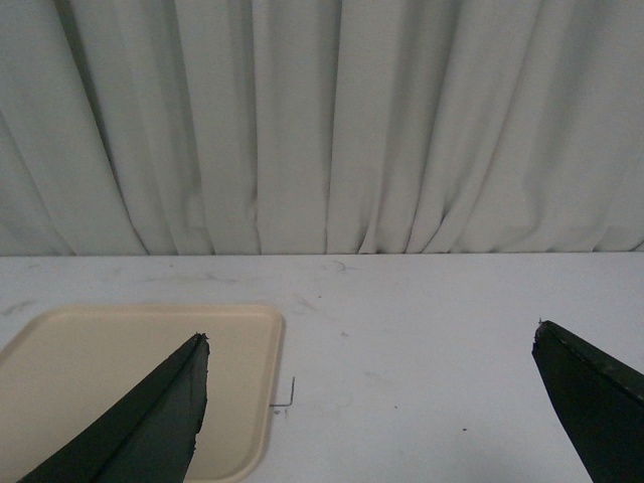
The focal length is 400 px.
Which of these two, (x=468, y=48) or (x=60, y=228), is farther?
(x=60, y=228)

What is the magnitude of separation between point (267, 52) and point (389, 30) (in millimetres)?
135

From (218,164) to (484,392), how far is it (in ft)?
1.346

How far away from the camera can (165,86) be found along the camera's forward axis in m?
0.467

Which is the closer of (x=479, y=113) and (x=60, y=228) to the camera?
(x=479, y=113)

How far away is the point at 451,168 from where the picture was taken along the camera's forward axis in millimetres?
526

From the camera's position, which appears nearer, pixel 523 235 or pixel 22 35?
pixel 22 35

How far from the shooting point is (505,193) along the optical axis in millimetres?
555

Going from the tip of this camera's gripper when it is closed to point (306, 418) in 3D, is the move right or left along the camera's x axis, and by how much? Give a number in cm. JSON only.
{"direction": "left", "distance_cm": 2.3}

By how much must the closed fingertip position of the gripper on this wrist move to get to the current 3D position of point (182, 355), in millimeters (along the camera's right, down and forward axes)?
(-38, 1, -14)

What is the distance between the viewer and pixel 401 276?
0.585m

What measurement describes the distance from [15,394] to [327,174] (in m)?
0.427

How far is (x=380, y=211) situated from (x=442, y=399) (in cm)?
27.0

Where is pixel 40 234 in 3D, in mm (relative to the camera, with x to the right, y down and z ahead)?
(-431, -17, 606)

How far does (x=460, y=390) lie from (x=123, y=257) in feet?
1.724

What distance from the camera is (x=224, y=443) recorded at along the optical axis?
0.357 metres

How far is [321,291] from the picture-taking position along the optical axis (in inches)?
21.86

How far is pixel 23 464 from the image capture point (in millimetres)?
343

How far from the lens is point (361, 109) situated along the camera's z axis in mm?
472

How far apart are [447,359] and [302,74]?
0.364 metres

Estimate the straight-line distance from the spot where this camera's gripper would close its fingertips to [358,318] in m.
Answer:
0.413

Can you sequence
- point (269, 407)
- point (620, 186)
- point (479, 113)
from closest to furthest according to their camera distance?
point (269, 407), point (479, 113), point (620, 186)

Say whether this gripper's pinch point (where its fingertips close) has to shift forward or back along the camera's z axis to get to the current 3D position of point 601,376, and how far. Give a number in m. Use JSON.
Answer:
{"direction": "back", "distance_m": 0.023}

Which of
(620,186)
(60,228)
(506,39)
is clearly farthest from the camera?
(60,228)

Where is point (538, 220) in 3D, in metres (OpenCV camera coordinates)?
(0.319, -0.037, 0.588)

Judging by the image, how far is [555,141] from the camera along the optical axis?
0.517 m

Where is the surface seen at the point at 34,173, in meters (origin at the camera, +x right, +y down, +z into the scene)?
(-0.383, -0.097, 0.528)
